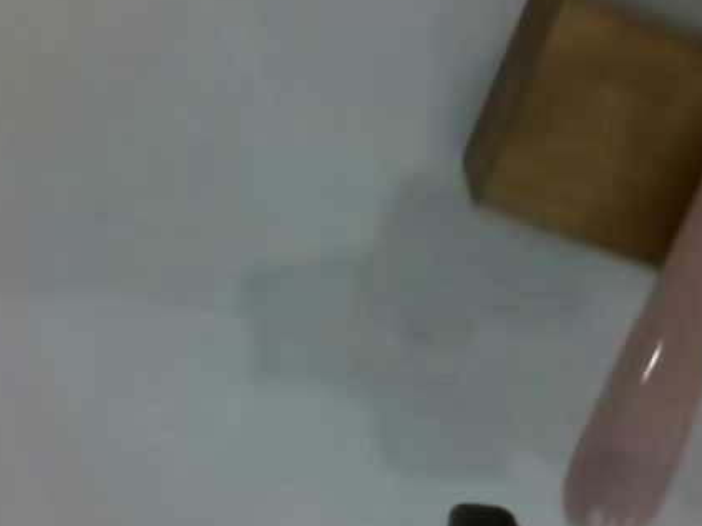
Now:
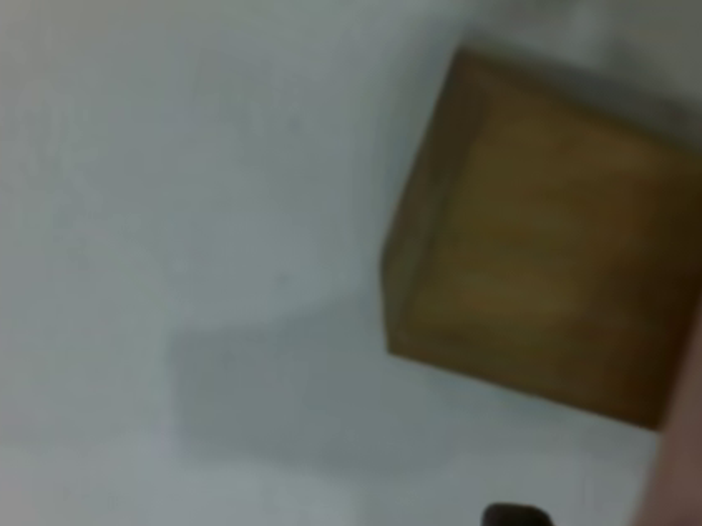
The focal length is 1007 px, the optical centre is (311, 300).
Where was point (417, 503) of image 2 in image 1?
[472, 395]
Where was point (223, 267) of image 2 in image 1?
[323, 185]
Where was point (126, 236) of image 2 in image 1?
[247, 155]
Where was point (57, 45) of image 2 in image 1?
out of view
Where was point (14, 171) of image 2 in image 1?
[161, 99]
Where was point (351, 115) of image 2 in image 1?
[434, 60]
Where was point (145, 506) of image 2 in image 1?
[245, 389]
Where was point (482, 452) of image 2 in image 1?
[529, 351]
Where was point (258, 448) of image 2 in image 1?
[342, 342]
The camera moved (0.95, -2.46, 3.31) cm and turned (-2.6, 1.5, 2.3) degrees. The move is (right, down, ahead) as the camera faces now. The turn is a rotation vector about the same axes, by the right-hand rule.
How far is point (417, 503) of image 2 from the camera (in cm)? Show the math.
Same point in image 1: (472, 395)
Lens distortion: small
Corrected for the turn = (472, 395) rotated by (2.6, -1.5, -2.3) degrees = (447, 343)
Disparity in y = 343 − 503 = -160 px
Pixels from centre = 343 − 300 = 43 px
Depth = (focal length × move down − pixels from centre × move ahead) ÷ disparity = (1007 × (-2.46) − 43 × 3.31) ÷ (-160) = (-2477.22 − 142.33) ÷ (-160) = -2619.55 ÷ (-160) = 16.4 cm
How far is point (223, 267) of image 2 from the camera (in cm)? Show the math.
Same point in image 1: (323, 185)
Lens distortion: small
Corrected for the turn = (323, 185) rotated by (2.6, -1.5, -2.3) degrees = (291, 139)
Disparity in y = 139 − 267 = -128 px
Pixels from centre = 139 − 300 = -161 px
Depth = (focal length × move down − pixels from centre × move ahead) ÷ disparity = (1007 × (-2.46) − (-161) × 3.31) ÷ (-128) = (-2477.22 − (-532.91)) ÷ (-128) = -1944.31 ÷ (-128) = 15.2 cm
